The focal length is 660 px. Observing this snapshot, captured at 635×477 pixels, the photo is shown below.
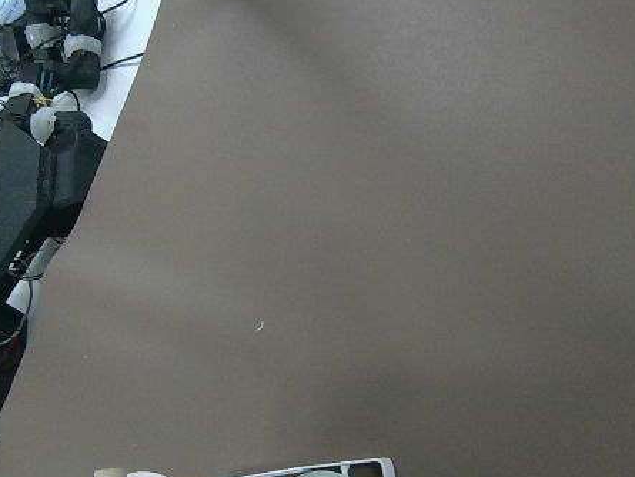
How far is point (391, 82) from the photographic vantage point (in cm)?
45.2

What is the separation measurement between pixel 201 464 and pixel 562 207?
0.313 meters

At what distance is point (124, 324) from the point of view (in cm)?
55.7

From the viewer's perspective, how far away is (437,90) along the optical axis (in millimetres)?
432

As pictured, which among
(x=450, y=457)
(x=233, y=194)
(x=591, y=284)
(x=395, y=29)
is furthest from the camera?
(x=233, y=194)

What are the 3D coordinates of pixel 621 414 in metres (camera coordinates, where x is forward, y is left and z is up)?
(0.344, -0.157, -0.091)

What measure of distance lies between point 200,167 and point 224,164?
2.6 cm

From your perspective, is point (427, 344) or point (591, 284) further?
point (427, 344)

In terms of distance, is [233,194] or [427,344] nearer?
[427,344]

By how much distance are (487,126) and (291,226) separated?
15.3cm

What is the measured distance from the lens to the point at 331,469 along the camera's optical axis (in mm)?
429

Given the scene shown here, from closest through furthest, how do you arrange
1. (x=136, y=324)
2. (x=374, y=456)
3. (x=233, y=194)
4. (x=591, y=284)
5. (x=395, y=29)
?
(x=591, y=284) < (x=374, y=456) < (x=395, y=29) < (x=233, y=194) < (x=136, y=324)

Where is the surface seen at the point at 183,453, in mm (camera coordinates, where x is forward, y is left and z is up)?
(502, 102, -163)

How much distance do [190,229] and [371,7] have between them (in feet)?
0.718

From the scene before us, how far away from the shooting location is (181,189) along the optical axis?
546 mm

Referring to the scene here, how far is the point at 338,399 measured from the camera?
436 mm

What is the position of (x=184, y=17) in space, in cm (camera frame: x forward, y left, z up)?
(57.8, 11.6, 19.2)

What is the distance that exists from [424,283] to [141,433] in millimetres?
269

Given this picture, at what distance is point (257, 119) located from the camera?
0.513 m

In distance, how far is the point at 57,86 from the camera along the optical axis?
738 mm

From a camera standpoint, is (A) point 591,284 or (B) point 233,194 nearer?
(A) point 591,284

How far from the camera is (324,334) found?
0.449m

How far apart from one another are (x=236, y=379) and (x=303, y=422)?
2.57 inches
